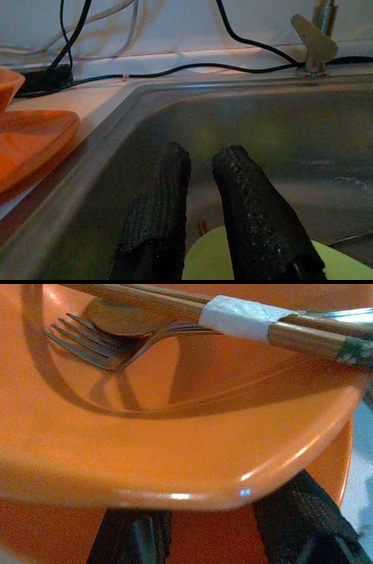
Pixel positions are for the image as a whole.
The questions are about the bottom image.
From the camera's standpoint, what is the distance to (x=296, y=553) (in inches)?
2.31

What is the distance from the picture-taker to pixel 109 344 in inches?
4.99

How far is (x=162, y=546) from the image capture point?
6.7 centimetres

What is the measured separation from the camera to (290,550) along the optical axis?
2.38 inches

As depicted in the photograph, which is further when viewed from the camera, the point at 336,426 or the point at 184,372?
the point at 184,372

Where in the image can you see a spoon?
(122, 319)

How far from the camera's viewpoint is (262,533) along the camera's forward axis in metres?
0.07

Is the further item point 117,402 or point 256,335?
point 117,402

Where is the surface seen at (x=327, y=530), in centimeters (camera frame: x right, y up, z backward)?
(3.3, -2.5, -5.5)

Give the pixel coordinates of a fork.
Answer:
(93, 343)

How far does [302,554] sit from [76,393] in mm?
102

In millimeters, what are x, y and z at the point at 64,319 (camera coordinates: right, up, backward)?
(-67, 58, -127)

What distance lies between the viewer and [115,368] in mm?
123

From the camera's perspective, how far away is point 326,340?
57 mm

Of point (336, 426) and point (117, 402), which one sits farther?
point (117, 402)

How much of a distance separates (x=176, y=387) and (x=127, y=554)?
0.08 m

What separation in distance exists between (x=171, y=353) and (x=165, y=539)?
0.308 ft

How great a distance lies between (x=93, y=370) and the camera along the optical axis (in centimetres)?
12.0

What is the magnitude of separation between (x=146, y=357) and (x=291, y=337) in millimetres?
85
